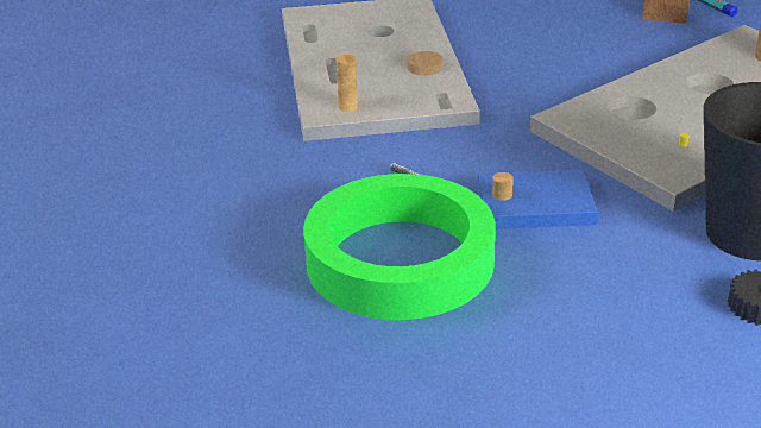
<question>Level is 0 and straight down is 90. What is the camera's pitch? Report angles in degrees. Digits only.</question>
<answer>34</answer>
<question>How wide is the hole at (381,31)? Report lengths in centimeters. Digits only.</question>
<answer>2</answer>
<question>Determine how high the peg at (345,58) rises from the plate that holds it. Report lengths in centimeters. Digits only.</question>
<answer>3</answer>
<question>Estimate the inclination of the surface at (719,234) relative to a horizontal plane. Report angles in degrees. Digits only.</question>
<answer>82</answer>
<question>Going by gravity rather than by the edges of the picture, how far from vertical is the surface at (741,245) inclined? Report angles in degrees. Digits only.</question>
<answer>8</answer>
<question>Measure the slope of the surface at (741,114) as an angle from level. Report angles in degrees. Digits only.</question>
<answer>82</answer>
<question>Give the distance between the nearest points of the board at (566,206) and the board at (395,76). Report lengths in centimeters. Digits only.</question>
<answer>7</answer>
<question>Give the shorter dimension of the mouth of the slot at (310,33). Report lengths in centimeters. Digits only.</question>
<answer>1</answer>
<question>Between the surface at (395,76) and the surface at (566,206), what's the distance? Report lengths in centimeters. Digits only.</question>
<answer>19</answer>
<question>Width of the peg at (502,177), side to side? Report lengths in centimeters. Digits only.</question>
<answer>1</answer>
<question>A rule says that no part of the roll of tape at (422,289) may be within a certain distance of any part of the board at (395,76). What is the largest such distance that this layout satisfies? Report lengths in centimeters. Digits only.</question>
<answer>9</answer>
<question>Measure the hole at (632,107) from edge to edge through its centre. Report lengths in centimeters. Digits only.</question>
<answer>3</answer>
